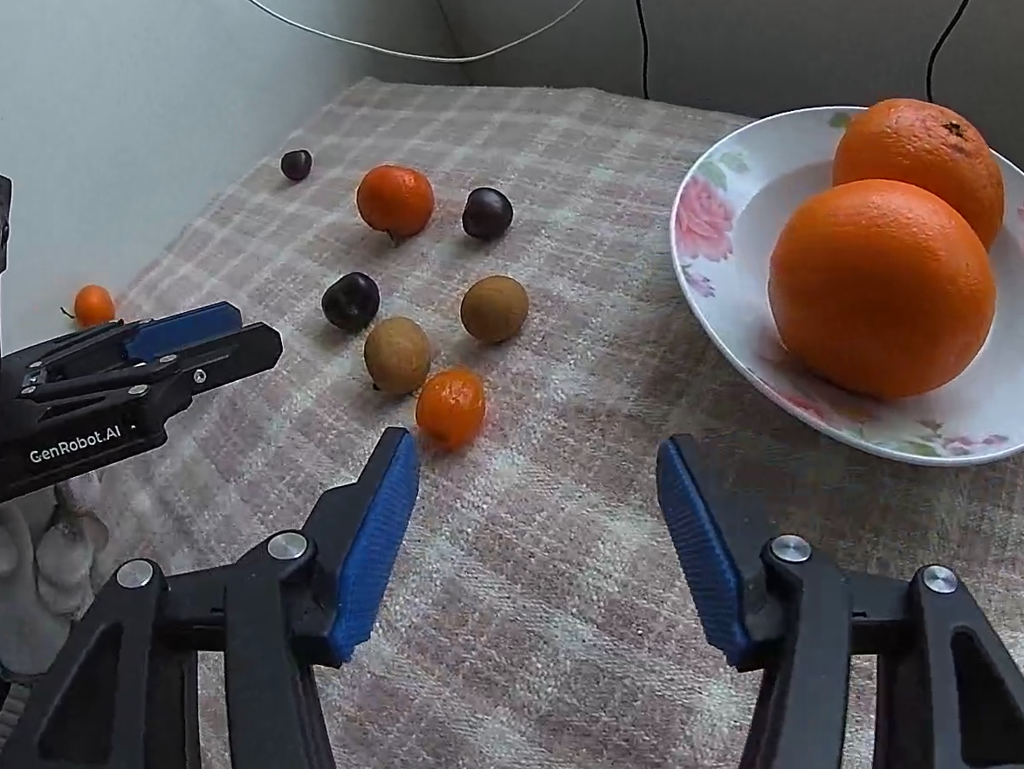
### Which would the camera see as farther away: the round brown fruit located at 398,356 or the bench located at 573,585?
the round brown fruit

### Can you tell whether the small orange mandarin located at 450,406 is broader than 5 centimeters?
no

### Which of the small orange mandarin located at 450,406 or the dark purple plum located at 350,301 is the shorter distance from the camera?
the small orange mandarin

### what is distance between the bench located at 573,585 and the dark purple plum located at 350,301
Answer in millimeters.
155 millimeters

